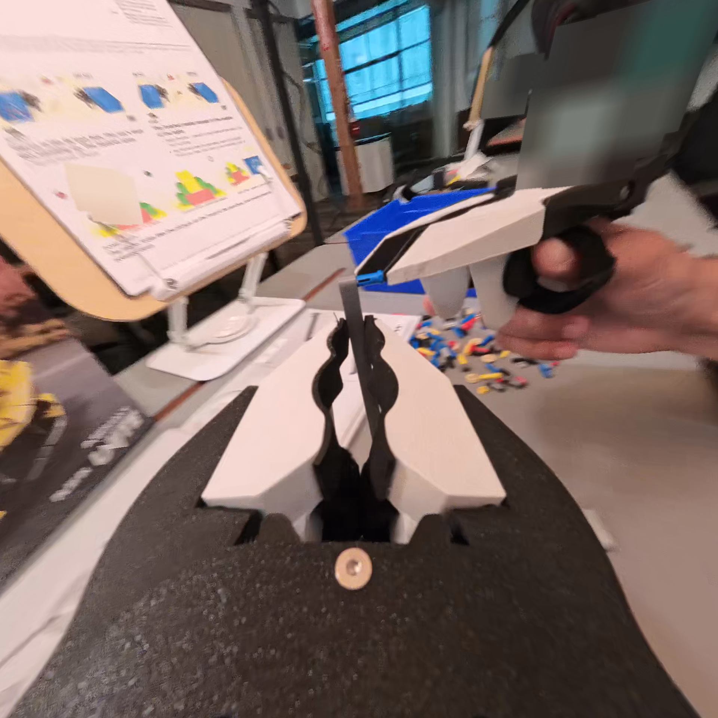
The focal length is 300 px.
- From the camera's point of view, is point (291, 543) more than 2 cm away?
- Yes
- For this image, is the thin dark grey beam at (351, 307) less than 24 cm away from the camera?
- Yes
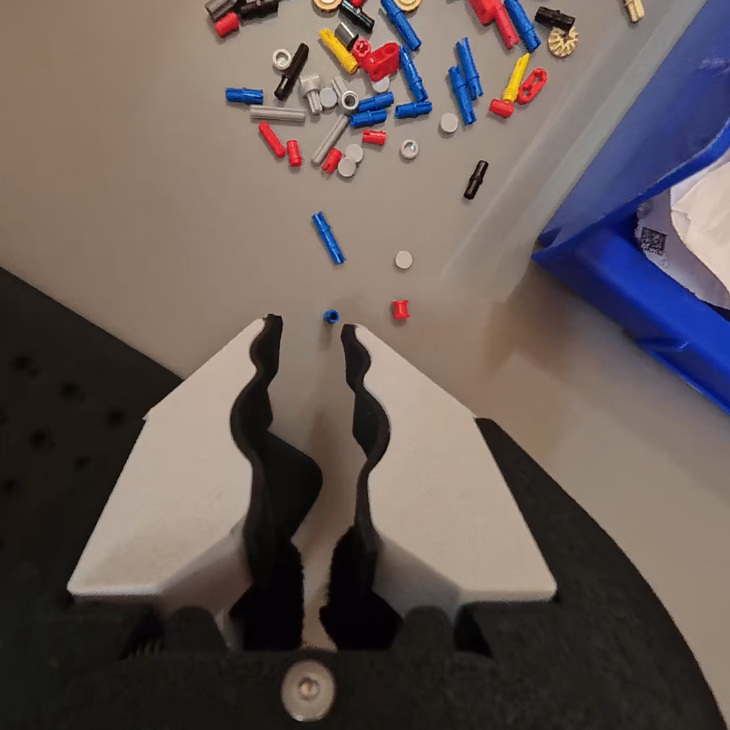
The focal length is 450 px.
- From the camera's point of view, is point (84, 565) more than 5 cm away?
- Yes
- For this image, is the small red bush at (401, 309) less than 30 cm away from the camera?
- Yes
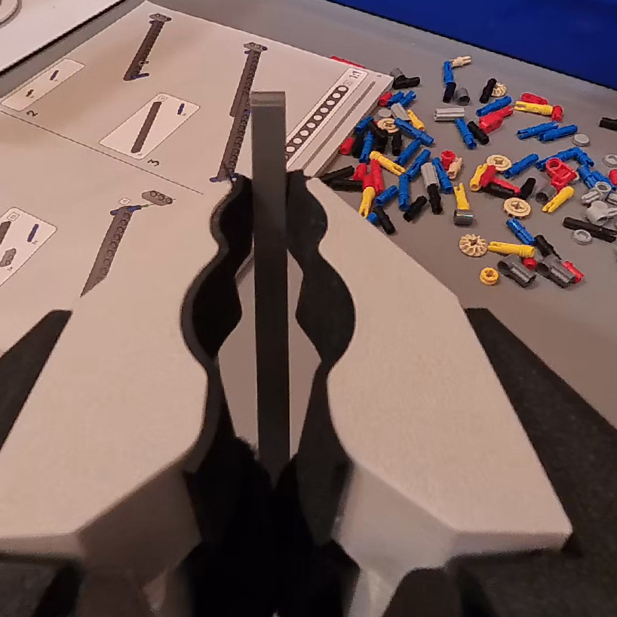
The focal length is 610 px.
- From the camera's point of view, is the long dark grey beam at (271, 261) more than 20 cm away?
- No
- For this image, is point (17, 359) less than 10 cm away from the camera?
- Yes
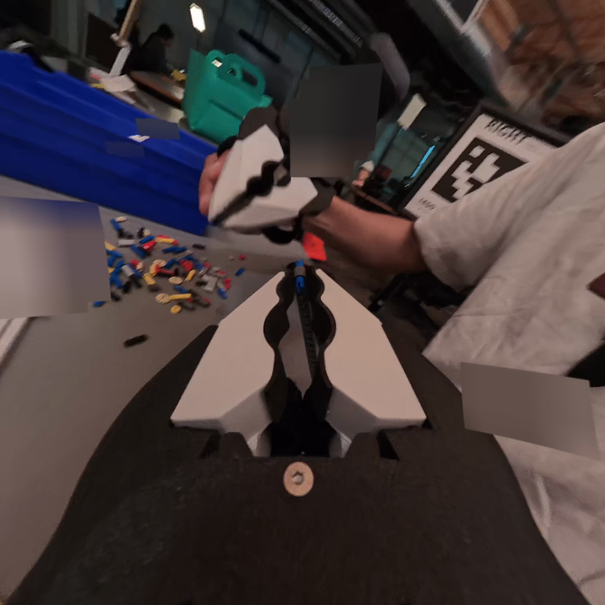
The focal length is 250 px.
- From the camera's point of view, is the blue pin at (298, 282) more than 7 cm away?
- Yes
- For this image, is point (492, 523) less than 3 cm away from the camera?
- No
